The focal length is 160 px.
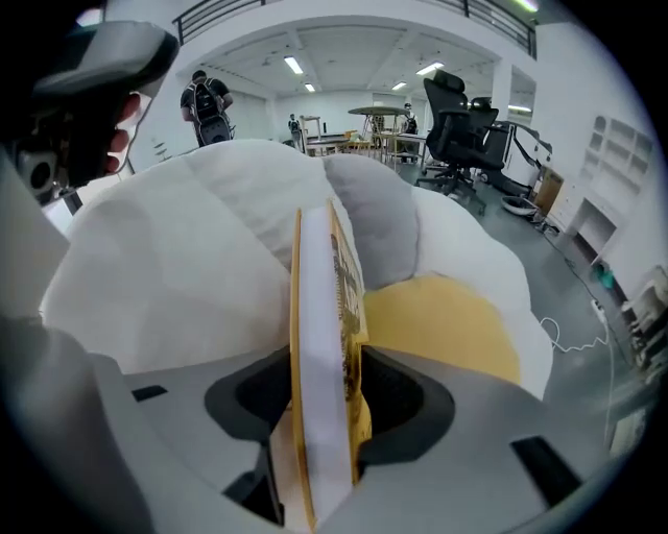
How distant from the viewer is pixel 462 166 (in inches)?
31.81

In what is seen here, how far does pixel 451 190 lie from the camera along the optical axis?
1022mm

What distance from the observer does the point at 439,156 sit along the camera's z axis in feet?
2.911

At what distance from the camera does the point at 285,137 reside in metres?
5.311

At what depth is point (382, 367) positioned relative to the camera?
9.4 centimetres
